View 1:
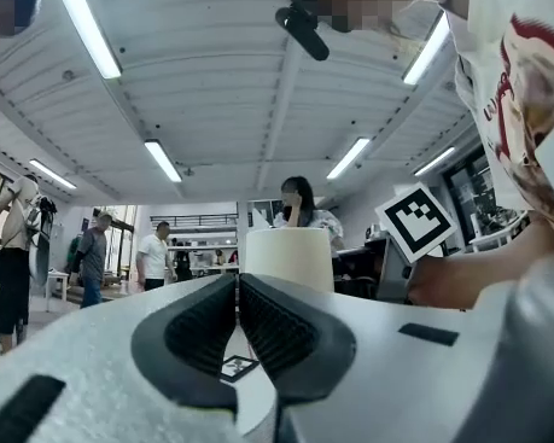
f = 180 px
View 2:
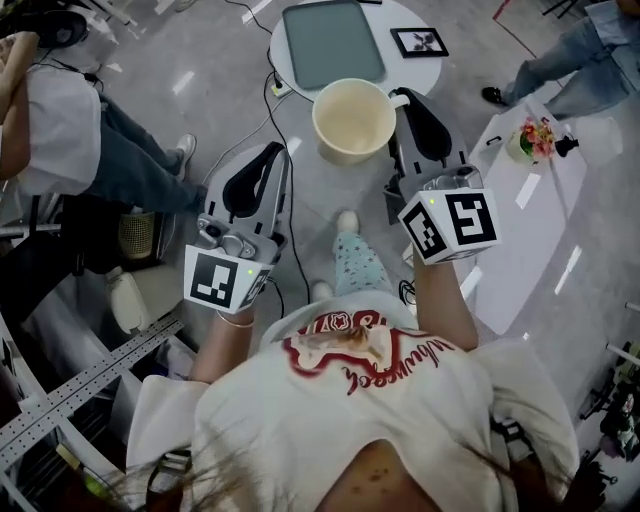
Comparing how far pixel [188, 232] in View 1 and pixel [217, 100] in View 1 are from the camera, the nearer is pixel [217, 100] in View 1.
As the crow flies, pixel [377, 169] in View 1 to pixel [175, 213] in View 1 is 5.87 m.
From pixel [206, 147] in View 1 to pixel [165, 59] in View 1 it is 1.62 m.
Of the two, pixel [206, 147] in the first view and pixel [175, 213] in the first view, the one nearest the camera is pixel [206, 147] in the first view.
